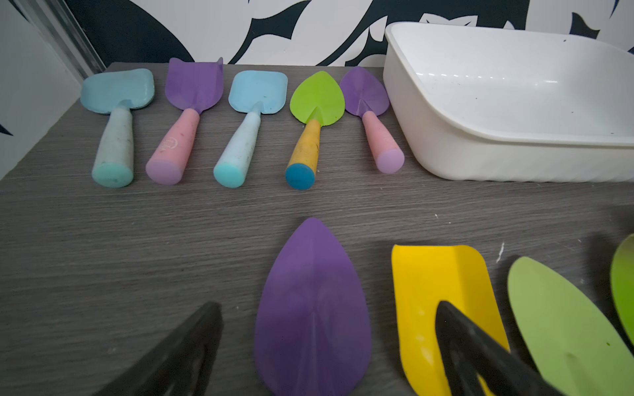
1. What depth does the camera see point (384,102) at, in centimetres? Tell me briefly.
Somewhere near 31.0 centimeters.
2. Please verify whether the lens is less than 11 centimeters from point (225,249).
no
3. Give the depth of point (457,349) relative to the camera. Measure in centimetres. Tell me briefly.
Estimated at 8.0 centimeters.
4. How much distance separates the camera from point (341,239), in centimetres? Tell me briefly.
Somewhere near 18.3 centimeters.
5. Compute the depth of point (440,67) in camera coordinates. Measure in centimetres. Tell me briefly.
That's 35.5 centimeters.
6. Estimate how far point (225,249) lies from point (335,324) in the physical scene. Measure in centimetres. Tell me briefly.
Just about 9.6 centimeters.
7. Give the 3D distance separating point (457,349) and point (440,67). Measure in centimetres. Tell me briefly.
They're about 39.0 centimeters apart.
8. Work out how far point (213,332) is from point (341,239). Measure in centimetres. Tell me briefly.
Best guess: 11.1 centimeters.
